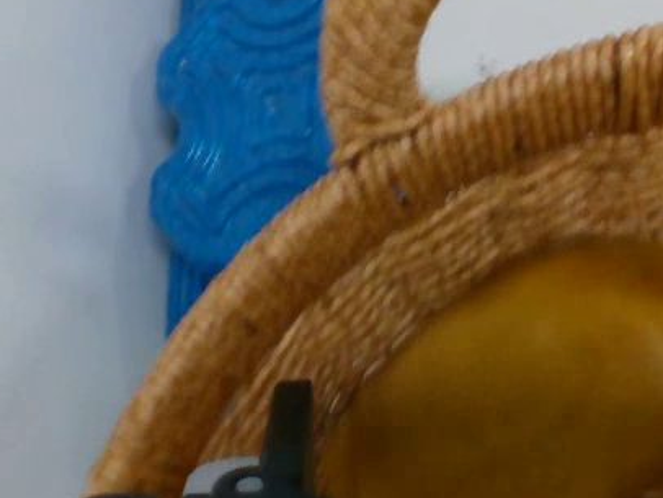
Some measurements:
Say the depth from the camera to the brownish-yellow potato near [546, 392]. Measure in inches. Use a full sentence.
The brownish-yellow potato near [546, 392] is at a depth of 7.6 inches.

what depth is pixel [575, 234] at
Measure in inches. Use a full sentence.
The range from the camera to pixel [575, 234] is 8.4 inches.

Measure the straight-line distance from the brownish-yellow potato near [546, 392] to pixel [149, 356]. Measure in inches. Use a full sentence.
The direct distance between the brownish-yellow potato near [546, 392] and pixel [149, 356] works out to 9.7 inches.

